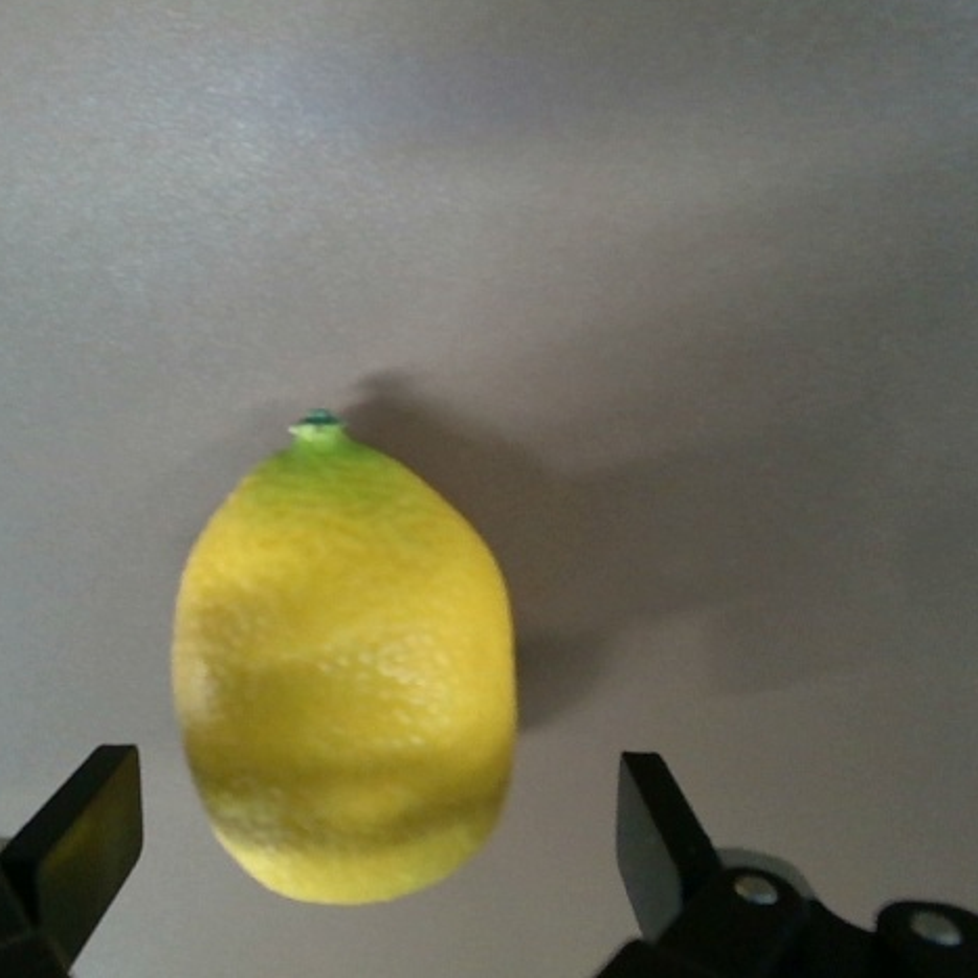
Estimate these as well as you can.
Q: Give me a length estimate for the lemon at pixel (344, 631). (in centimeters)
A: It's about 8.6 cm long.
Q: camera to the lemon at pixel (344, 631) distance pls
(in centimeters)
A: Roughly 12.9 cm.
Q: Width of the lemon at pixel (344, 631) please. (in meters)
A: I'd estimate 0.060 m.
